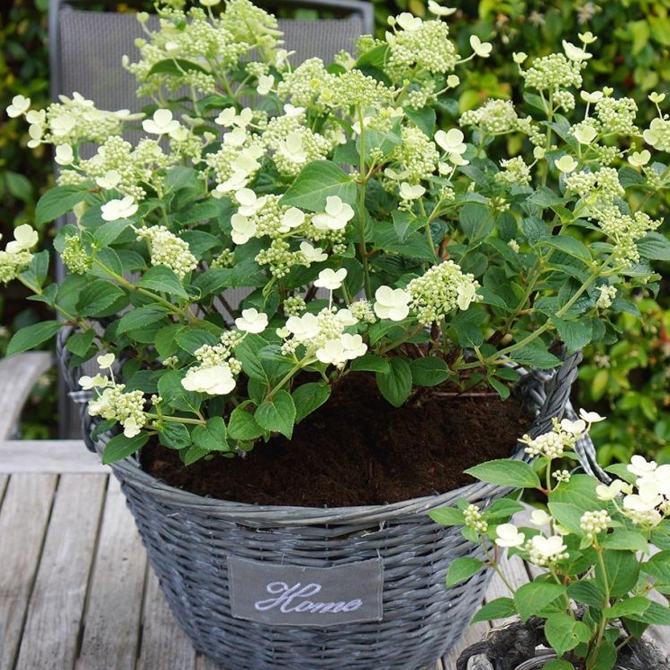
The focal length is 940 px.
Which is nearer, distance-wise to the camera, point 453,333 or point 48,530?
point 453,333

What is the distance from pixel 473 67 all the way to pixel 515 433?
1312mm

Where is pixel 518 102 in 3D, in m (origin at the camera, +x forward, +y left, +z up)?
(2.13, -0.42, 0.53)

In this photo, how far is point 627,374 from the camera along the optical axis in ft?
7.31

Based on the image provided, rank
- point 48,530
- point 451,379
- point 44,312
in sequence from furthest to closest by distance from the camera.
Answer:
1. point 44,312
2. point 48,530
3. point 451,379

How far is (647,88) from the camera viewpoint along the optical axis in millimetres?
1991

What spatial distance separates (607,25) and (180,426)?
1.59 meters

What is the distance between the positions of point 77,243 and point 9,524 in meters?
0.56

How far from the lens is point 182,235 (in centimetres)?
84

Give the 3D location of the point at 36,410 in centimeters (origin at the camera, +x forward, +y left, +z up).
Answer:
(237, 76, -19)

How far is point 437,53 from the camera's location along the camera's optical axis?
852 mm

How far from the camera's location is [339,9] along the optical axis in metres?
1.61

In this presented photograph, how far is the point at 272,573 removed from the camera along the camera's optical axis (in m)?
0.80

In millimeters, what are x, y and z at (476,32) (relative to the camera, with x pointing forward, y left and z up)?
(1986, -301, 641)

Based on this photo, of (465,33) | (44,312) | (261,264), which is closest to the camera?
(261,264)

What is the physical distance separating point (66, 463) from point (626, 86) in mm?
1460

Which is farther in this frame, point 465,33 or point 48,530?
point 465,33

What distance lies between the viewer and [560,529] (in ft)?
2.02

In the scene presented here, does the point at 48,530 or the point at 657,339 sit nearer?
the point at 48,530

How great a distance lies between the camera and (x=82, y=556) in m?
1.13

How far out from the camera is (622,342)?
2.06 m

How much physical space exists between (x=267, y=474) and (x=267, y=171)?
0.28m

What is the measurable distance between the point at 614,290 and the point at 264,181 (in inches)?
13.0
